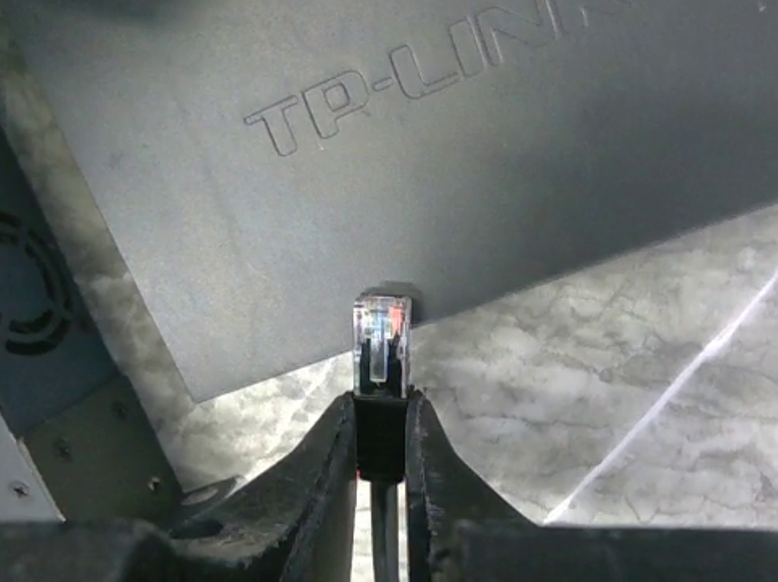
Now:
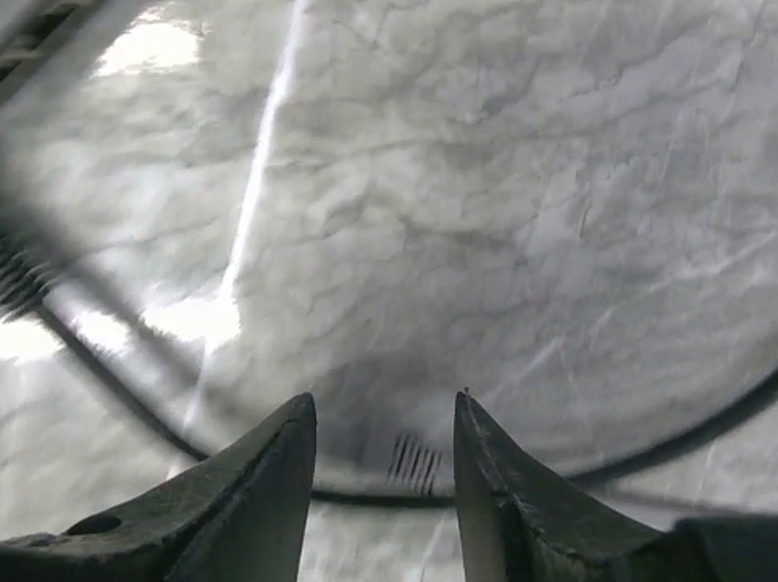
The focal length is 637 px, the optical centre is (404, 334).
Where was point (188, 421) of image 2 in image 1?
hidden
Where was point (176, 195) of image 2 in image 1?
[584, 399]
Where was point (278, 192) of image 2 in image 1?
[669, 425]
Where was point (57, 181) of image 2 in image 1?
[496, 356]
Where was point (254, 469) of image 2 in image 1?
on the gripper
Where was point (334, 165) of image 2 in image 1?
[727, 420]
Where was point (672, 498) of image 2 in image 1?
out of view
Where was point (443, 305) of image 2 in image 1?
hidden
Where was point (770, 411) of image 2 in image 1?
out of view
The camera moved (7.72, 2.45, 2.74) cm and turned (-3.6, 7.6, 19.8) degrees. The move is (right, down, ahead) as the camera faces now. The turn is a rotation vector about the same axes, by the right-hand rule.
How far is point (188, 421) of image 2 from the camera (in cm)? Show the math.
Same point in image 1: hidden, so can't triangulate
Depth ≈ 16.2 cm
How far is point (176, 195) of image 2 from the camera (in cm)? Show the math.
Same point in image 1: (584, 399)
Lens distortion: small
Corrected for the turn = (584, 399) rotated by (3.6, -7.6, -19.8) degrees = (501, 310)
Shift in x = 501 − 176 = 325 px
Pixels from centre = 501 − 404 = 97 px
Depth = (focal length × move right − pixels from centre × move ahead) / shift = (637 × 7.72 − 97 × 2.74) / 325 = (4917.64 − 265.78) / 325 = 4651.86 / 325 = 14.3 cm
